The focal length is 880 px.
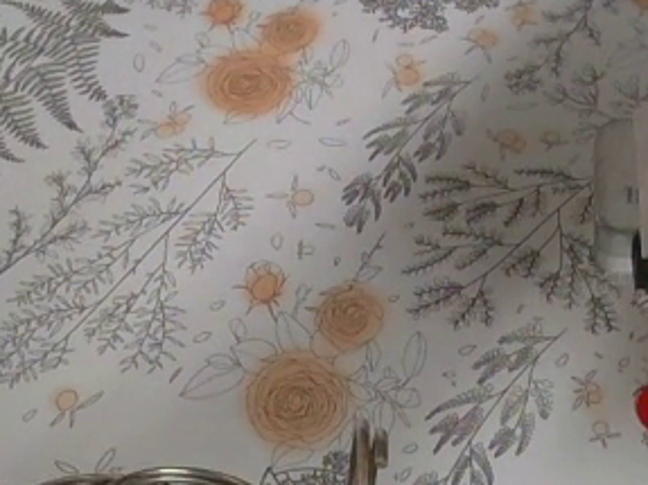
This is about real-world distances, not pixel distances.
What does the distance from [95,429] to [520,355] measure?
165 mm

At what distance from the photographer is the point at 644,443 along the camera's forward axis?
1.042 ft

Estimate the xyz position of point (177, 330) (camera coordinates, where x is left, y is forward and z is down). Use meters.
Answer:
(0.059, 0.353, 0.036)

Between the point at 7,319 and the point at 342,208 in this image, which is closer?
the point at 7,319

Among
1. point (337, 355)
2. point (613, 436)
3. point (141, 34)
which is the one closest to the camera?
point (613, 436)

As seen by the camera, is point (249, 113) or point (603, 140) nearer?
point (603, 140)

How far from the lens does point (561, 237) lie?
374mm

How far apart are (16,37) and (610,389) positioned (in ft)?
1.112

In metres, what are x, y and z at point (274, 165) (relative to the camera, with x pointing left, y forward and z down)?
(0.022, 0.403, -0.034)

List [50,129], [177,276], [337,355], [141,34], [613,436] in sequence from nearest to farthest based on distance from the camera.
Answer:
[613,436], [337,355], [177,276], [50,129], [141,34]

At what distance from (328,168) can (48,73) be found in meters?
0.155

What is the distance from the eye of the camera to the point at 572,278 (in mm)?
361

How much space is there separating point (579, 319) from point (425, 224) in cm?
7.6

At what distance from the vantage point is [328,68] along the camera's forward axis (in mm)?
439

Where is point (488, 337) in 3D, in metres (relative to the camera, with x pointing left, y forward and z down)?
(-0.065, 0.346, 0.038)

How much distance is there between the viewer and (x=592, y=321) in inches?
13.73

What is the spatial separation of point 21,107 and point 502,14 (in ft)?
0.805

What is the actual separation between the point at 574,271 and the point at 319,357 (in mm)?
112

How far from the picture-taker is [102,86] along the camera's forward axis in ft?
1.432

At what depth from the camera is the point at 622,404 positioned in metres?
0.327

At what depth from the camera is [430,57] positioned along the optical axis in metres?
0.442

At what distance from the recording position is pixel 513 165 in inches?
15.67

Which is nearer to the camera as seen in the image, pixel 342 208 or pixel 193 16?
pixel 342 208
